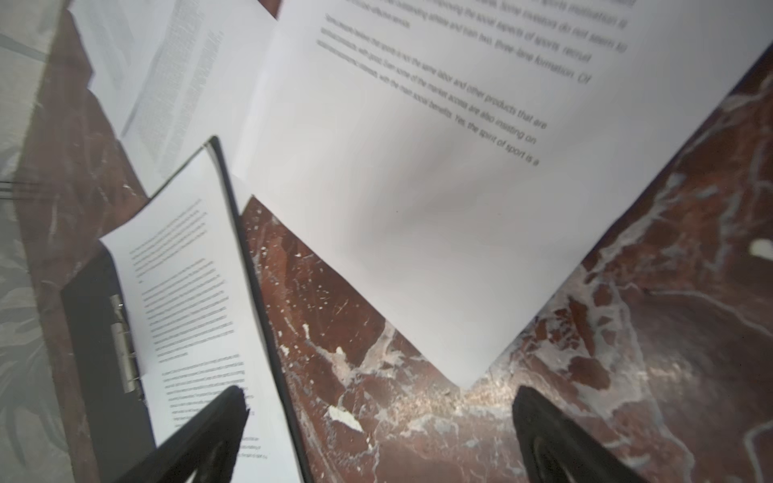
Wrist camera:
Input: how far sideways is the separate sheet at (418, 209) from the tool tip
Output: Looks like 24 millimetres right.
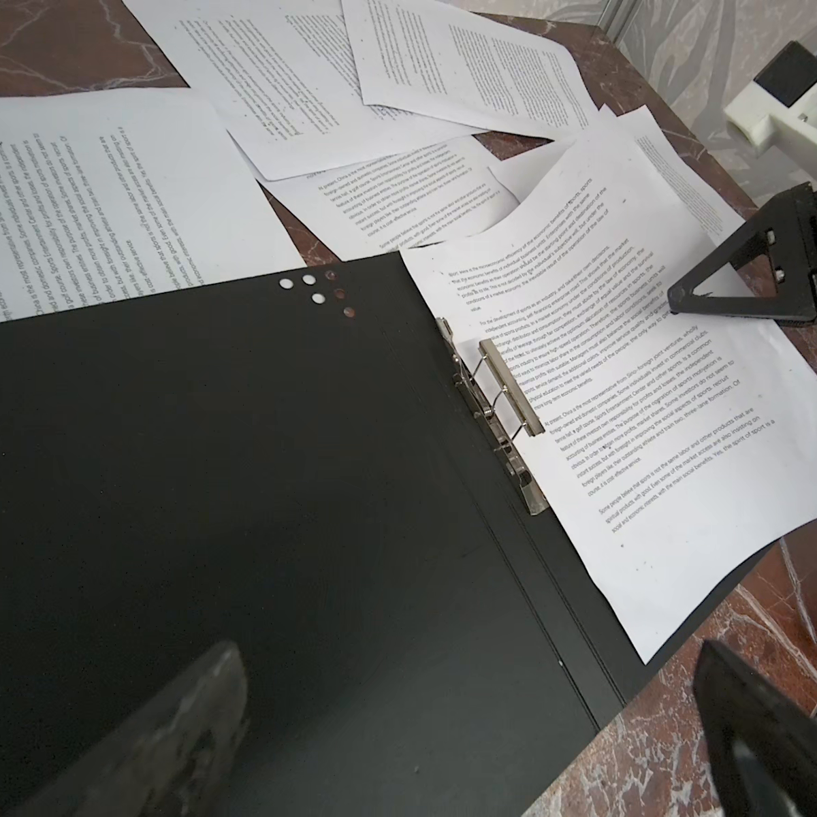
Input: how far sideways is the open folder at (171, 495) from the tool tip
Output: Looks like 139 millimetres left.
